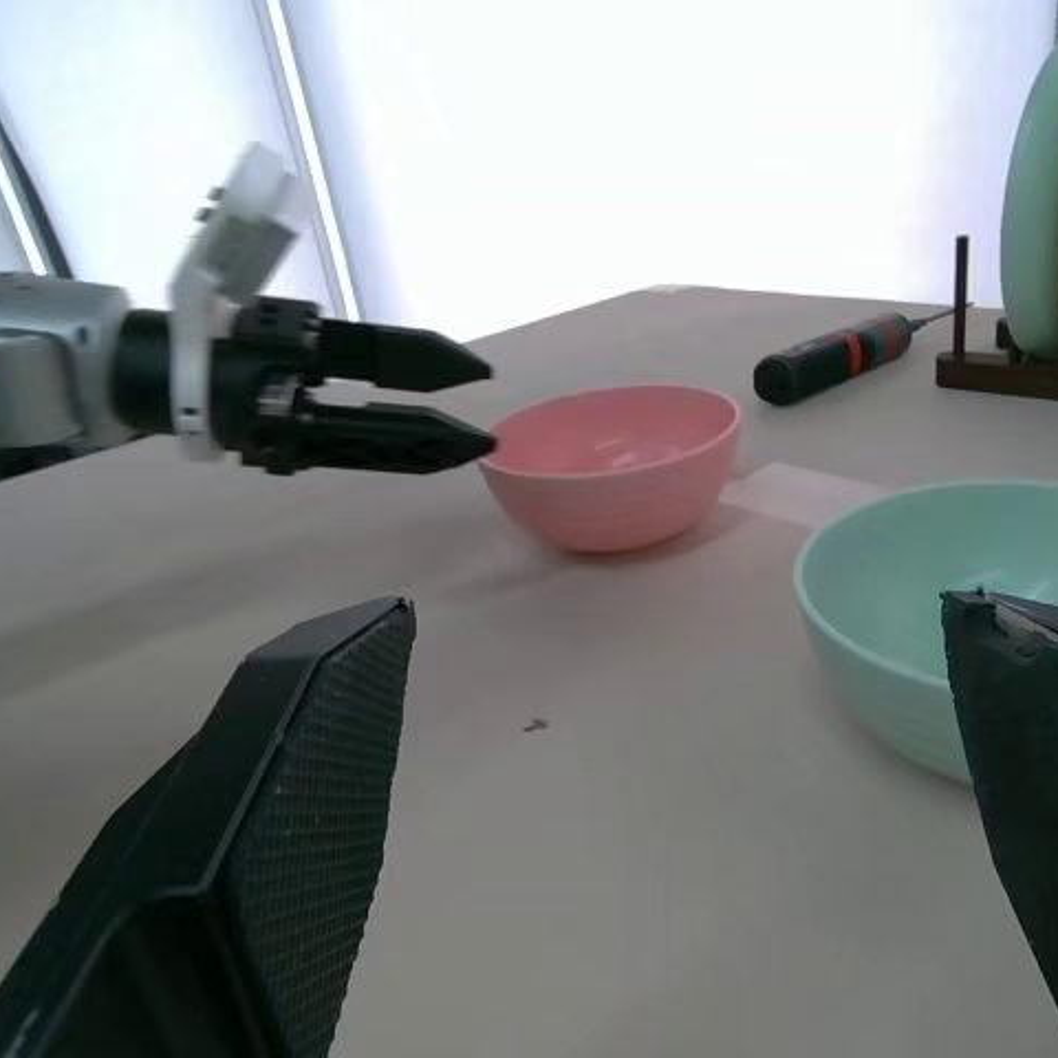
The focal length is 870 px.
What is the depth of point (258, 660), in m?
0.077
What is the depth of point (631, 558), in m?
0.417
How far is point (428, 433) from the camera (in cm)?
35.1
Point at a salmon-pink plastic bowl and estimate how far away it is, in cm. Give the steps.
Location: (616, 490)
Edges: (481, 469), (728, 469)
Span in pixels = 728 - 481 = 247 px
True span ≈ 10.8 cm
Depth = focal length · true span / span in pixels = 870 · 10.8 / 247 = 38.0 cm
